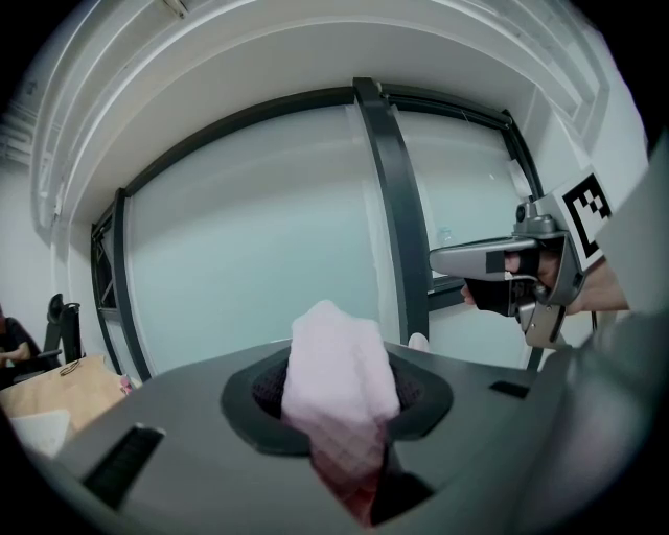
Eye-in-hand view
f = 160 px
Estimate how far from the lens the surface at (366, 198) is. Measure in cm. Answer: Approximately 54.5 centimeters.
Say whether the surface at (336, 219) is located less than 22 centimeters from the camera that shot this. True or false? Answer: False.
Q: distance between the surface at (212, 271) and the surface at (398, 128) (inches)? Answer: Approximately 36.5 inches.
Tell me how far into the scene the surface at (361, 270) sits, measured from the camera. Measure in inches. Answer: Approximately 21.5 inches.
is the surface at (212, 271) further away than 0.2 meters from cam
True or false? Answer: True.
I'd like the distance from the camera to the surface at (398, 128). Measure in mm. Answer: Approximately 447 millimeters.
